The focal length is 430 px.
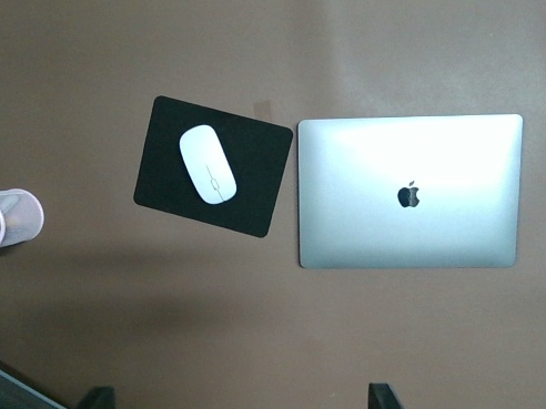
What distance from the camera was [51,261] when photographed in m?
0.66

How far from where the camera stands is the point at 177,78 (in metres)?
0.62

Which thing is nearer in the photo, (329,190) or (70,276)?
(329,190)

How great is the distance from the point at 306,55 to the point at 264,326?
39.3 cm

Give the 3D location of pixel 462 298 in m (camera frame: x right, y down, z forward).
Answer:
(0.272, 0.136, 0.609)

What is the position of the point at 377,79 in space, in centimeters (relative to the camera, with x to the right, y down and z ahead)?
(14.3, -17.1, 59.9)

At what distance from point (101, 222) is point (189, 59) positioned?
0.27 meters

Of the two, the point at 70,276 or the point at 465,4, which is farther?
the point at 70,276

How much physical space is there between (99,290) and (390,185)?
0.46 metres

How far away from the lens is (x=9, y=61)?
63.8cm

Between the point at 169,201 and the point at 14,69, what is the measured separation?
29.9 centimetres

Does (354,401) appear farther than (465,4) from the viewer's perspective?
Yes

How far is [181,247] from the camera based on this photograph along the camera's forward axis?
0.64 m

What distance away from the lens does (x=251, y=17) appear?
1.992 feet

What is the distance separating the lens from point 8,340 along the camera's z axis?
670 mm

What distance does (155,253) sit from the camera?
641 mm

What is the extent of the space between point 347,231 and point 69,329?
458 mm

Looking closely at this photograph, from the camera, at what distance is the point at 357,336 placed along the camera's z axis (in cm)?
62.4

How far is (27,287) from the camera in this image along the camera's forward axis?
2.169ft

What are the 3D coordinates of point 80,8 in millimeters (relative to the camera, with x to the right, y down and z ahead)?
(-274, -279, 625)

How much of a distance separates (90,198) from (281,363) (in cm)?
37.9
